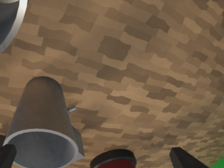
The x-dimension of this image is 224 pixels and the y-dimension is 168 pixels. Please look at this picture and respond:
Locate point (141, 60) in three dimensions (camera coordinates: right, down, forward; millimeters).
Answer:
(35, -28, 214)

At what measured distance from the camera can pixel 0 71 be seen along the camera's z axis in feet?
0.570

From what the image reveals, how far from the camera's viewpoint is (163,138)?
1.086 ft

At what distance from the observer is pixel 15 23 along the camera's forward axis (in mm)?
63

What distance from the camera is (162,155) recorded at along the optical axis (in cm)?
37.5

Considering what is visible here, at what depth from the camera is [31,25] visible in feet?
0.515

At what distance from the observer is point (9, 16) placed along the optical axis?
0.103 m

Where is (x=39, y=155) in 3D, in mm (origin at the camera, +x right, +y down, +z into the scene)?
(-73, 72, 164)

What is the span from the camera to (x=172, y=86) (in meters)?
0.254

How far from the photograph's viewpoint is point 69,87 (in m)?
0.210

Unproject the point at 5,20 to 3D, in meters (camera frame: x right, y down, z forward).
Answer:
(-0.068, -0.042, 0.099)

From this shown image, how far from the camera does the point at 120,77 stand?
8.70 inches
